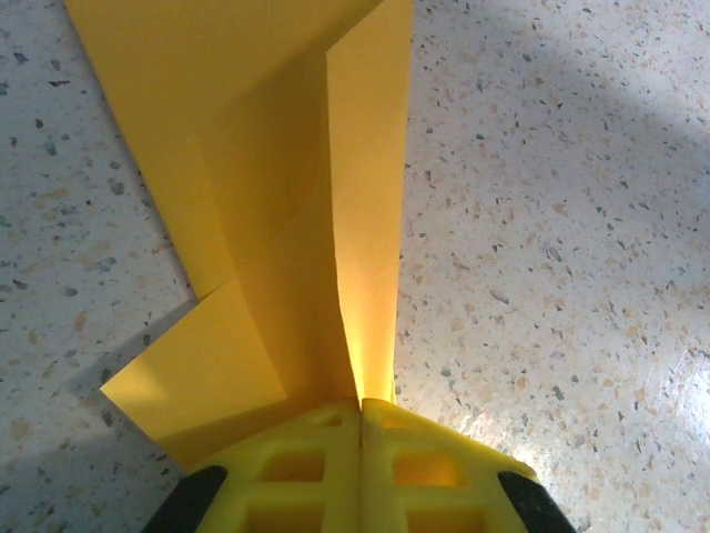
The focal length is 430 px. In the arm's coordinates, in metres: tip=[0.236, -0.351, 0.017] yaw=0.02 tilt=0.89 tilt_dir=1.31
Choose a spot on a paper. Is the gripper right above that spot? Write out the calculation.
Paper: pixel (260, 110)
Spot straight below the gripper: (353, 425)
Gap right in the picture ≈ -0.027 m
Gap up in the picture ≈ 0.078 m
Picture right, in the arm's axes = (cos(yaw), sin(yaw)) = (cos(0.02), sin(0.02)) = (1.000, 0.020)
Picture up, in the arm's axes = (-sin(yaw), cos(yaw)) = (-0.020, 1.000)
Move = gap right × picture right + gap up × picture up = -0.027 × (1.000, 0.020) + 0.078 × (-0.020, 1.000) = (-0.029, 0.077) m
Target = tip + move = (0.236, -0.351) + (-0.029, 0.077) = (0.207, -0.274) m
Length of the move = √((-0.029)² + 0.077²) = 0.082 m
Lined up (within 0.02 m)? 0.082 ≥ 0.02, so no
